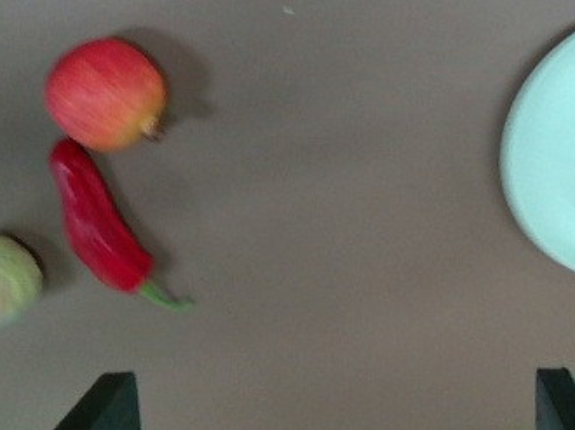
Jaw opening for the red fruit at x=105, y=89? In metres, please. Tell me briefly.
Best guess: 0.078 m.
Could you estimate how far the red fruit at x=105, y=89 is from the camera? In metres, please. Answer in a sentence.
It's roughly 0.462 m from the lens.
